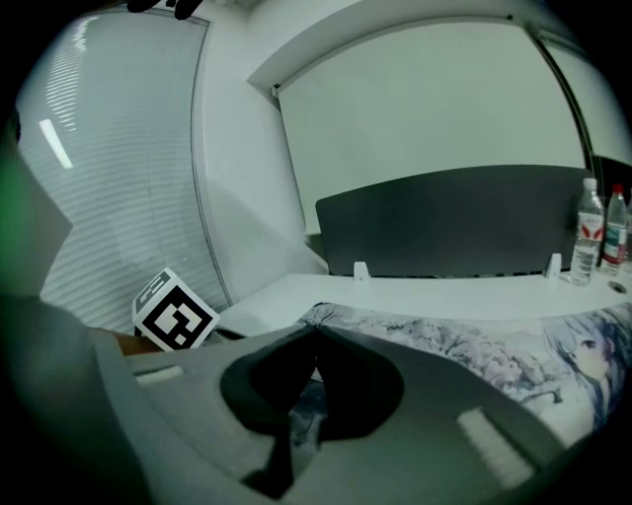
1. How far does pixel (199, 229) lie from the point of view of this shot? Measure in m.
Seen from the camera, pixel (199, 229) lies at a depth of 0.404 m.
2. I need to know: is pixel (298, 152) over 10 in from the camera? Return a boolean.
true
